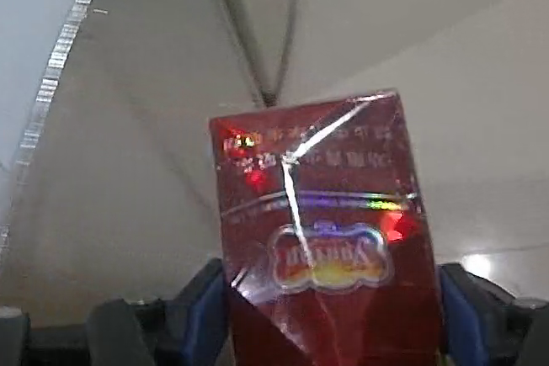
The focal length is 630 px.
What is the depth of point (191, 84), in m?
0.620
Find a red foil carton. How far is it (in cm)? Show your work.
Position in the image: (328, 257)
Edges: (225, 268), (430, 245)
Span in the image = √((430 − 225)² + (268 − 245)²) = 206 px
True span ≈ 4.4 cm
Distance from the camera = focal length × true span ÷ span in the image = 630 × 4.4 ÷ 206 = 13.5 cm
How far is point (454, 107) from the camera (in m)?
1.272
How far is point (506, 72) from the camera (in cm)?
130.1
